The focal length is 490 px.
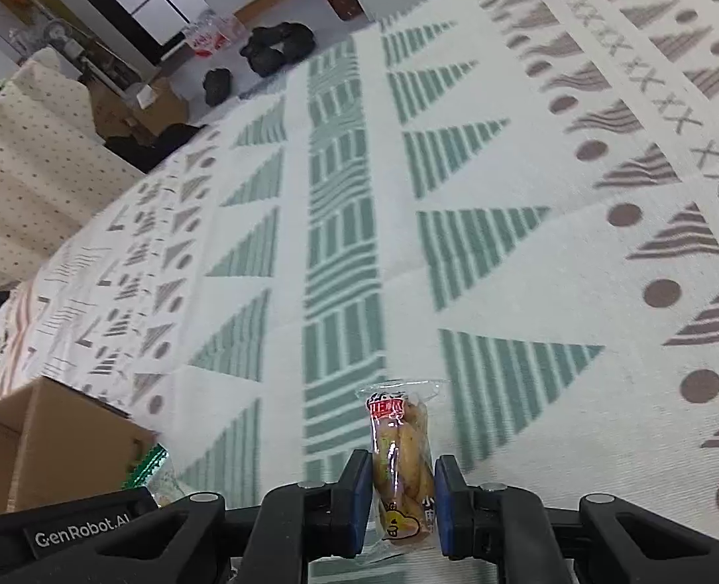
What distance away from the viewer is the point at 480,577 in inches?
6.39

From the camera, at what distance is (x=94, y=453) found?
0.257m

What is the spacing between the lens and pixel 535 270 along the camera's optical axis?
8.79 inches

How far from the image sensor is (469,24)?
0.366 metres

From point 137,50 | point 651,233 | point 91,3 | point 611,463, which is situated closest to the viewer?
point 611,463

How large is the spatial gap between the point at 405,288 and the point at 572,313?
0.090 meters

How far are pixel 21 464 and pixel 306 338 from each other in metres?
0.183

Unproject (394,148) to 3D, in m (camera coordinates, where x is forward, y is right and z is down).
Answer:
(0.328, 0.023, -0.098)

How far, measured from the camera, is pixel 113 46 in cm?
265.0

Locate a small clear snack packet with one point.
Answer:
(401, 465)

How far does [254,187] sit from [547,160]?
25.0cm

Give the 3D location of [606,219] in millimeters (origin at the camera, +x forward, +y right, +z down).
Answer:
(215, 117, -37)

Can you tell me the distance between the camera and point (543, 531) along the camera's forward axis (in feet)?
0.237

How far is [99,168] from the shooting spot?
84.4 cm

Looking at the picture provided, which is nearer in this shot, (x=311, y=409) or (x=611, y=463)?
(x=611, y=463)

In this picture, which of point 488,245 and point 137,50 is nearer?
point 488,245

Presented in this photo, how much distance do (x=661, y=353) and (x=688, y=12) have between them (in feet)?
0.841

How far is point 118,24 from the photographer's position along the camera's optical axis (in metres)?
2.569
